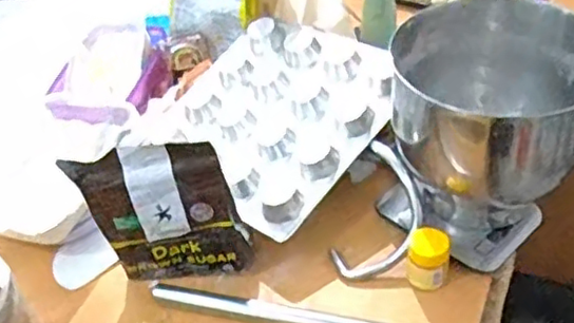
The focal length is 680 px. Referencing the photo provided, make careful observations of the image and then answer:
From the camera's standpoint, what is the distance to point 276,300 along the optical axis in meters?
0.791

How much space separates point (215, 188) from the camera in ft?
2.381

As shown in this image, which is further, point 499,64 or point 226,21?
point 226,21

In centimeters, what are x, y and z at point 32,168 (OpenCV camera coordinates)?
(-78.8, 2.1, 207.3)

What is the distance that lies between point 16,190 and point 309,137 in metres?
1.476

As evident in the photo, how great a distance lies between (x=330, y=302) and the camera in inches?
31.06

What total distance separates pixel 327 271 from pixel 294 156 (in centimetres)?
15.2

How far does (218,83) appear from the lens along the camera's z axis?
0.984 m

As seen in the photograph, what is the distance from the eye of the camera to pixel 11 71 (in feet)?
7.225

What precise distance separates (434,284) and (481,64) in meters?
0.272

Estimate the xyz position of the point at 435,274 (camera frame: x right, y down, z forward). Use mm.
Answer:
(168, 129, 767)

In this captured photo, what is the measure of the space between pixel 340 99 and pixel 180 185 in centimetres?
26.4

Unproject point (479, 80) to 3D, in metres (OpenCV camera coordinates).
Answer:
(0.235, -0.098, 0.834)

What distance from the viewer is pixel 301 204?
80.3cm

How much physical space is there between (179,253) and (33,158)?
1448mm

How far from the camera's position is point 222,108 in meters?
0.956

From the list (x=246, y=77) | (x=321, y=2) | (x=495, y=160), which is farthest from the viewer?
(x=321, y=2)

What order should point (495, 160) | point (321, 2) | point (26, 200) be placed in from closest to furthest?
point (495, 160)
point (321, 2)
point (26, 200)

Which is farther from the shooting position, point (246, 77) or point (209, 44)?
point (209, 44)

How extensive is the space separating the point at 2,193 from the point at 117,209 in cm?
148.0

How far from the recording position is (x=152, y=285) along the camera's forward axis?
0.808 metres

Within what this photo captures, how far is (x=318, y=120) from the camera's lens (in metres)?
0.879

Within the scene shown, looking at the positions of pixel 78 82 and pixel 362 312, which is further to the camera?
pixel 78 82
